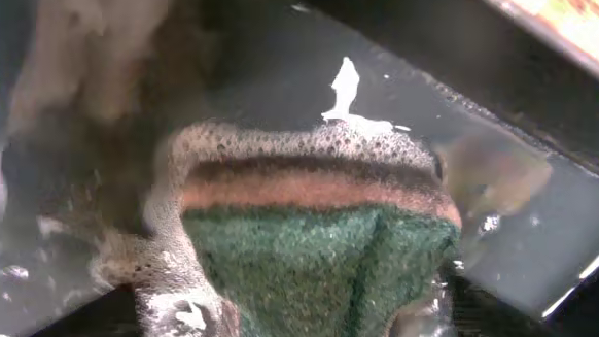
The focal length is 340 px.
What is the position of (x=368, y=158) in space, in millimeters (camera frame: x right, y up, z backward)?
(16, 2, -75)

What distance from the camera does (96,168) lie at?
7.7cm

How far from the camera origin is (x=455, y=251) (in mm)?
91

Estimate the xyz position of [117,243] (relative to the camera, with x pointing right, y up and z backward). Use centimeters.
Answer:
(-4.5, -1.9, -8.3)

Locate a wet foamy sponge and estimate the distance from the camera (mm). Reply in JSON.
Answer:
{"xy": [315, 256], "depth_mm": 69}

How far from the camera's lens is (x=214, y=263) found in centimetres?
7.3

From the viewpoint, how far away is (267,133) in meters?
0.073

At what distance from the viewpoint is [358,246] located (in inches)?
2.79

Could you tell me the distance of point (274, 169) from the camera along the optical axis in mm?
73

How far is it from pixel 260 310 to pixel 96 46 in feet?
0.217

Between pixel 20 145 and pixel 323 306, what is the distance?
7.7 centimetres

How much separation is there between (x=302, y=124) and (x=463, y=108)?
1.41 inches

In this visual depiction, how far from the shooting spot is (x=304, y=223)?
0.226ft

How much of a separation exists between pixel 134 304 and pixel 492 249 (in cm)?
9.5

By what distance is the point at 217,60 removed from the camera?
0.068 meters

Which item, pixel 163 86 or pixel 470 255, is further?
pixel 470 255
